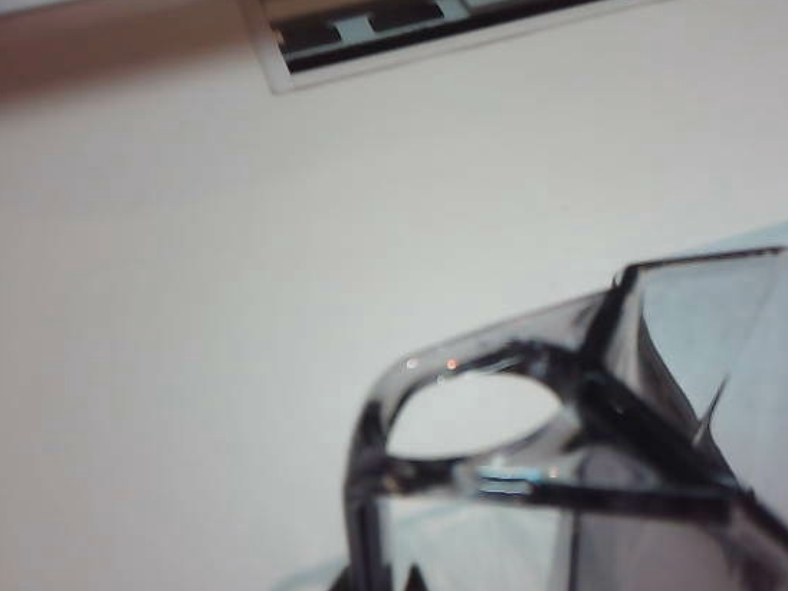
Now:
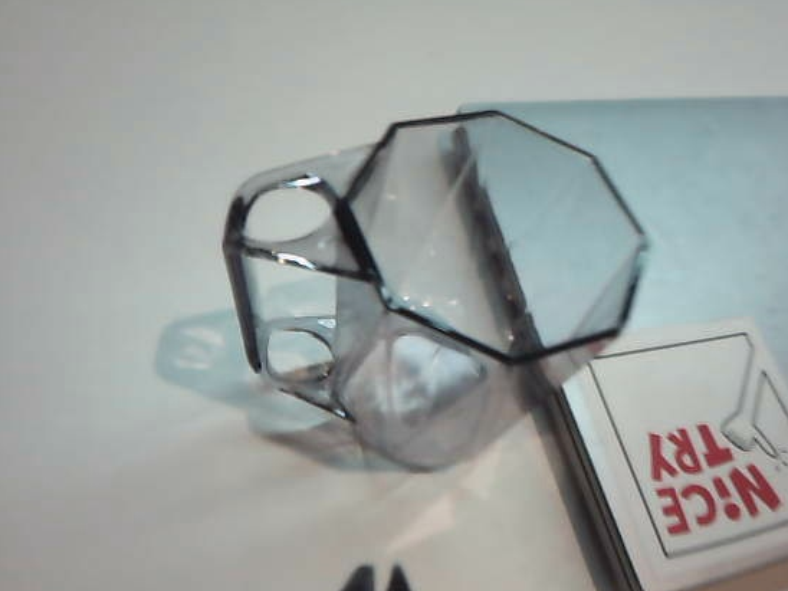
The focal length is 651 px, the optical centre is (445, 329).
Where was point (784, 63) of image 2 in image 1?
out of view
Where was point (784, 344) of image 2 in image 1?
out of view
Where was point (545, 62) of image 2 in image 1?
[697, 188]
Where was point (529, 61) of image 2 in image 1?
[679, 191]
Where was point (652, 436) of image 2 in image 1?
out of view
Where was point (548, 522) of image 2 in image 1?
out of view
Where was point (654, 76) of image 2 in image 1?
out of view
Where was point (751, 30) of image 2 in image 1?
out of view
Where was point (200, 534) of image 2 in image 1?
out of view
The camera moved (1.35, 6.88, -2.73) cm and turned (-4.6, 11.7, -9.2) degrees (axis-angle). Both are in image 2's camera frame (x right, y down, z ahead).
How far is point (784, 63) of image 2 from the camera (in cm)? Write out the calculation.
In image 1: out of view, so can't triangulate
Depth ≈ 43.1 cm
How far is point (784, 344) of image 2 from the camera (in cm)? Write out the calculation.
In image 1: out of view, so can't triangulate
Depth ≈ 27.9 cm
